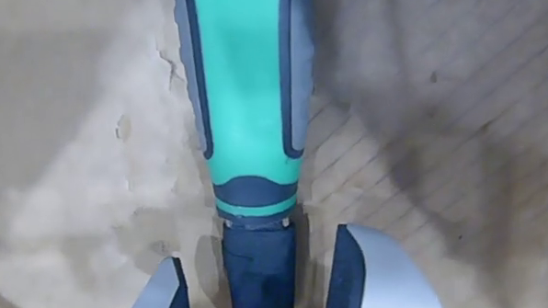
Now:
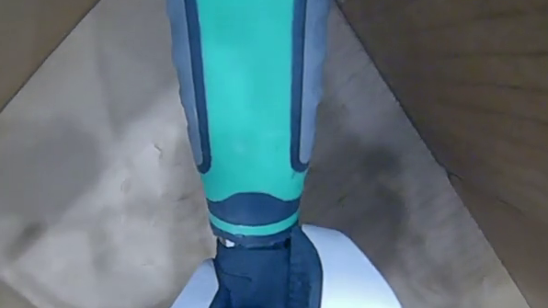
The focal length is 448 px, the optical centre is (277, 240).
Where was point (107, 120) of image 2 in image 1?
[88, 16]
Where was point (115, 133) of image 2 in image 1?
[104, 38]
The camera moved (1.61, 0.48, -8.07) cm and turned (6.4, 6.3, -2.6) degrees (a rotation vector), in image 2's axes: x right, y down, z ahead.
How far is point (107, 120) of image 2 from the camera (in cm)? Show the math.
Match in image 1: (88, 16)
Lens distortion: too large to triangulate
Depth by eye ≈ 19.1 cm
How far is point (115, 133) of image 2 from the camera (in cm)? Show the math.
Match in image 1: (104, 38)
Lens distortion: too large to triangulate
Depth by eye ≈ 19.3 cm
